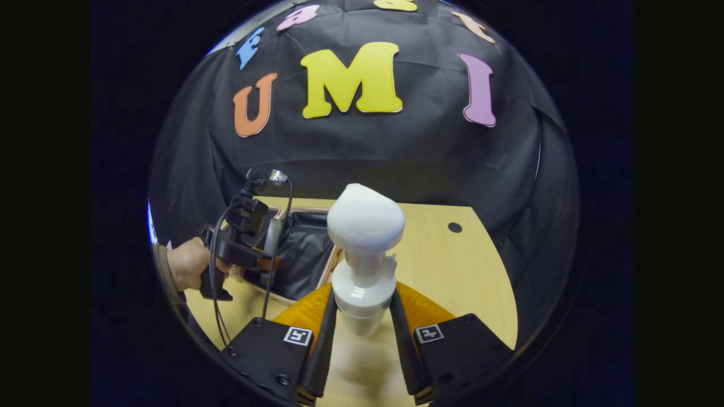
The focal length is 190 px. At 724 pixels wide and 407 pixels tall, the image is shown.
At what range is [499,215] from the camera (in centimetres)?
73.7

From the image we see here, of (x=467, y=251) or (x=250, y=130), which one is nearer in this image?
(x=467, y=251)

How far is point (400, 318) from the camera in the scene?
0.091m

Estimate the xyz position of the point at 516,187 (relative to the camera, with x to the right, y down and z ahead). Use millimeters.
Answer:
(750, -176, 631)

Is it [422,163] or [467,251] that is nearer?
[467,251]

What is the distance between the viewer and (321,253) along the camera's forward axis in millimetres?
475

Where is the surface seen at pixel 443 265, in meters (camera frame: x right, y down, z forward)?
(0.227, 0.137, 0.447)

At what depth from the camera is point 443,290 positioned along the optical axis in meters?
0.383

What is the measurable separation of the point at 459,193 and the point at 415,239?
0.354m

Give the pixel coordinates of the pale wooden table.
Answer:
(452, 271)

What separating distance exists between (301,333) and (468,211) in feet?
2.538

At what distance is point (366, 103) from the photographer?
52.9 centimetres

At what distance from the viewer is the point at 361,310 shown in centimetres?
11.0

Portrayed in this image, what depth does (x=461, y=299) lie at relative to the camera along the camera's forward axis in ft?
1.154

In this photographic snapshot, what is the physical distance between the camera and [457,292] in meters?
0.370

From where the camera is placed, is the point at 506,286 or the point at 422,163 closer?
the point at 506,286

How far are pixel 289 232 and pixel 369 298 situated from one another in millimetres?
506

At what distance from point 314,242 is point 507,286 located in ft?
1.864
